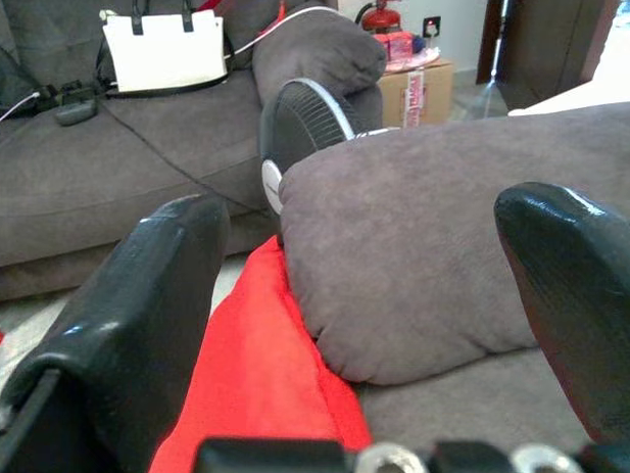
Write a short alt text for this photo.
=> A robot gripper's view of a living room with grey sofas, a fan and a bright red cushion or cloth.
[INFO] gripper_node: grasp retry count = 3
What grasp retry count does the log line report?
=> The log line reports a grasp retry count of 3.
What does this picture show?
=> Two black gripper fingers frame a grey sofa and something made of red fabric, with a fan, another sofa holding a white handbag, and a cardboard box further back.
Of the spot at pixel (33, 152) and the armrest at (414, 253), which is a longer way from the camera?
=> The spot at pixel (33, 152).
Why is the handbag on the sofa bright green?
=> It isn't green; it's white with dark handles.
